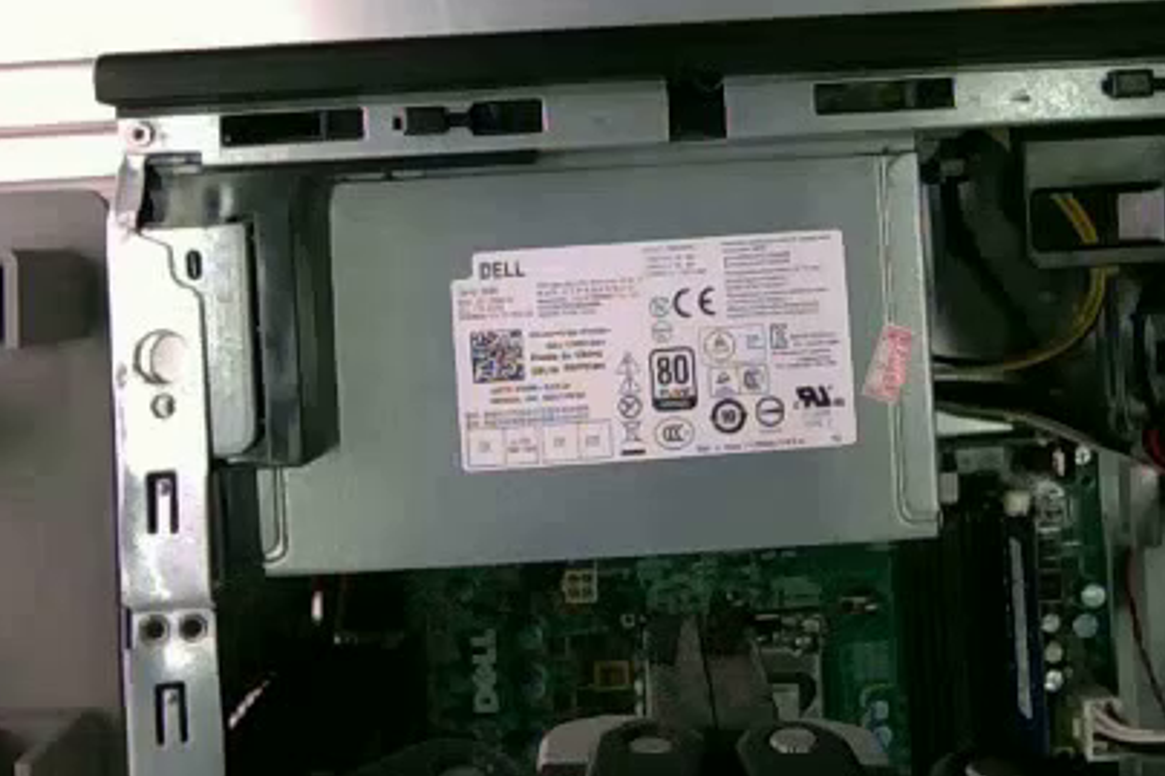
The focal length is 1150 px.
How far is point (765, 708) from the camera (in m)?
0.126
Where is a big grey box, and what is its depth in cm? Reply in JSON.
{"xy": [387, 500], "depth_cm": 22.6}
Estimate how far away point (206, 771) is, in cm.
20.8
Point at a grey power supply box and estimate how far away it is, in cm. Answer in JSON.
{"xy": [598, 356], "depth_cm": 22.7}
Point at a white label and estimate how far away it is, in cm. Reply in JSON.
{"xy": [702, 344], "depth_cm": 22.8}
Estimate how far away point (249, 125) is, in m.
0.222
